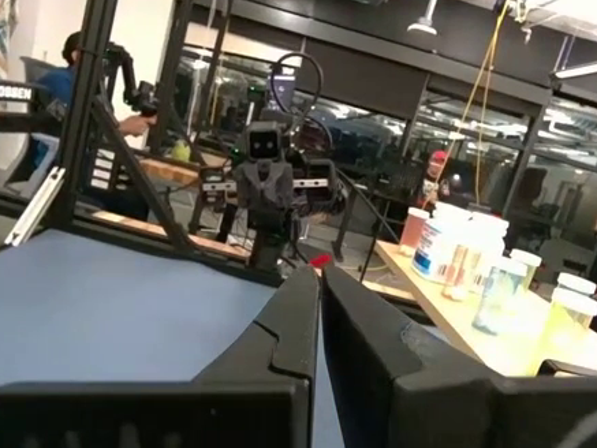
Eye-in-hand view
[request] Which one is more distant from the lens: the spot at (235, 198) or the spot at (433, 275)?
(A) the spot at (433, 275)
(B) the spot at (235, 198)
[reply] B
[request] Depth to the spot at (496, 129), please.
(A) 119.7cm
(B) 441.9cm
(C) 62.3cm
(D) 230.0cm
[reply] B
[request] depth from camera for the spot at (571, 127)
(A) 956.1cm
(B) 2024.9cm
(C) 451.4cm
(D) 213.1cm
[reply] C
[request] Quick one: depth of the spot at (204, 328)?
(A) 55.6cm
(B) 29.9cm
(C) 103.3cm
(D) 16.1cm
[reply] A
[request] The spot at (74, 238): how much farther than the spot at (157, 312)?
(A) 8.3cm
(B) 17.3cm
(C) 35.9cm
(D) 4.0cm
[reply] B
